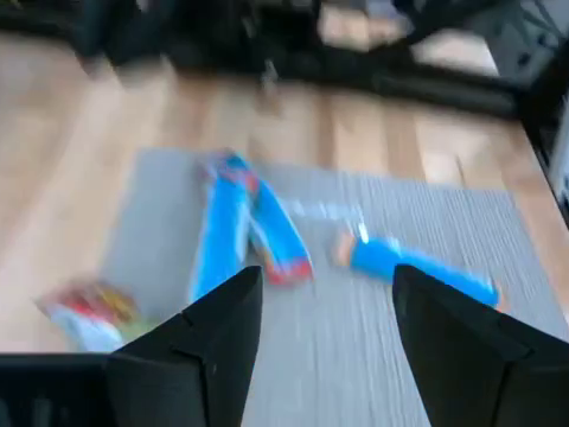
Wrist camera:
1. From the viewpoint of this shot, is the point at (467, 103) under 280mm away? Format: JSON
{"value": false}
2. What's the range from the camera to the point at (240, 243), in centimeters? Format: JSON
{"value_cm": 27.6}
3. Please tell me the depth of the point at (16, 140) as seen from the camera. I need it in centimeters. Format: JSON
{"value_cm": 33.6}
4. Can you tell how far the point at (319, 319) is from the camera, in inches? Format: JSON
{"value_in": 10.8}
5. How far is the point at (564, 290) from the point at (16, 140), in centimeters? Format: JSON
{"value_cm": 49.1}
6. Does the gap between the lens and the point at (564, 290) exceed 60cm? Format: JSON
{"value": false}
